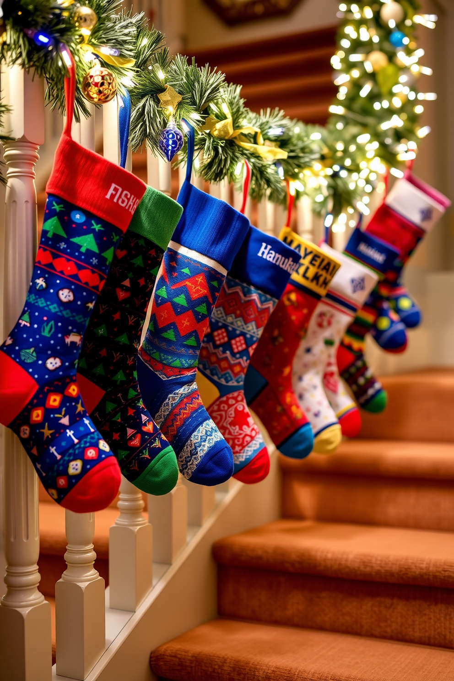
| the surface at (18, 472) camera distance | 1.48 m |
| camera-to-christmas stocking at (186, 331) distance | 1.59 m |
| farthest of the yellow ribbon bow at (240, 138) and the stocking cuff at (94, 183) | the yellow ribbon bow |
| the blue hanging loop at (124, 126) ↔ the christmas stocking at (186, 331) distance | 0.32 m |
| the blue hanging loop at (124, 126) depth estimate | 1.54 m |
